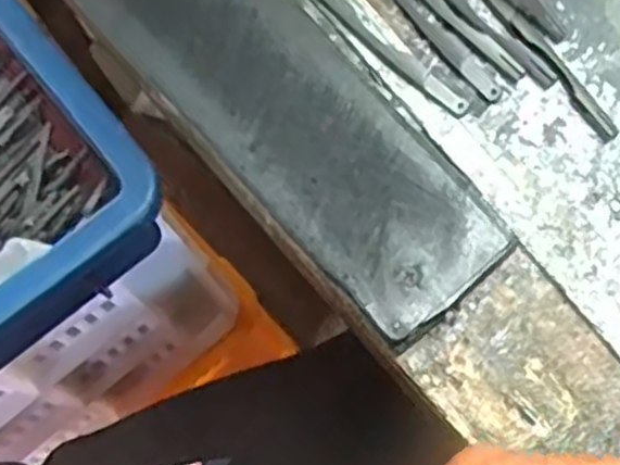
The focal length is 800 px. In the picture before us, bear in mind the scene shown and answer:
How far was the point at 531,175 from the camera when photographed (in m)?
0.289

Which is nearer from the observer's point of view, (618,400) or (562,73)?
(618,400)

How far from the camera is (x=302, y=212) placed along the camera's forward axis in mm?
278

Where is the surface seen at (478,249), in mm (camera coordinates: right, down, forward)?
(58, 6, 270)

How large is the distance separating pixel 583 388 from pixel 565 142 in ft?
0.297

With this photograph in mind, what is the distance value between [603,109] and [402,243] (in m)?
0.094

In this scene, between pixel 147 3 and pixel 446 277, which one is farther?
pixel 147 3

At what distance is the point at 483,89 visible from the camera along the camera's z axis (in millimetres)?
300

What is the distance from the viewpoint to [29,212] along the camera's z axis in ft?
1.269

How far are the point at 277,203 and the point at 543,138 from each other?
10.1 cm

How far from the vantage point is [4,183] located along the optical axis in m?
0.410

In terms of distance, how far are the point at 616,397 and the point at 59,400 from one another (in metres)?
0.410

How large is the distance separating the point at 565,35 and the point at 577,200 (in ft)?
0.218

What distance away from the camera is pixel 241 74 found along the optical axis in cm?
29.5

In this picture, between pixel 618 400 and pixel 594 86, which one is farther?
pixel 594 86

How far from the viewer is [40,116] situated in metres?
0.421

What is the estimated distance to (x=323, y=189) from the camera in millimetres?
281

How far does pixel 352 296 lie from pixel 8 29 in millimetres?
222

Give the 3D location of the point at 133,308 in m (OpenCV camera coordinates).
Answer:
(-0.111, 0.048, 0.519)

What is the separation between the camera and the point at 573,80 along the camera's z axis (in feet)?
0.970

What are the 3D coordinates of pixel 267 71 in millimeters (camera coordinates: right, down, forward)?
(-15, -58, 296)
